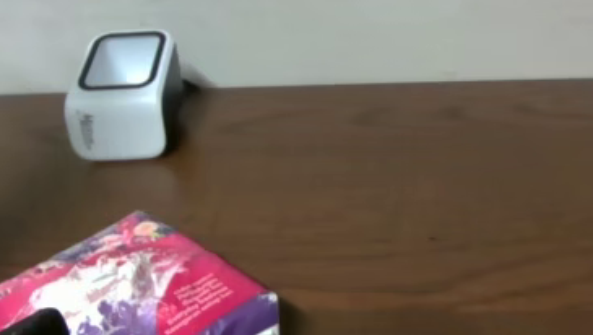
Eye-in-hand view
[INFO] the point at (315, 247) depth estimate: 37.1cm.
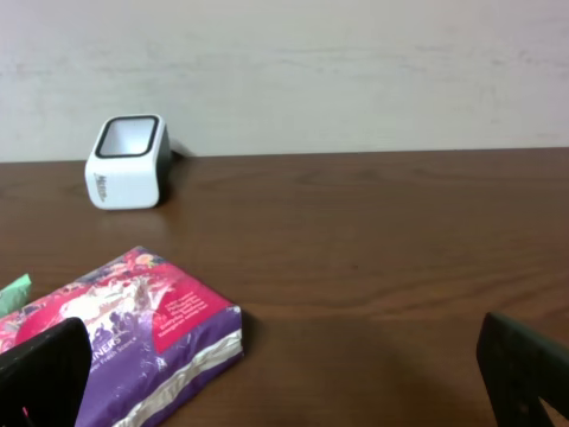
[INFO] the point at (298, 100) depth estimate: 56.5cm.
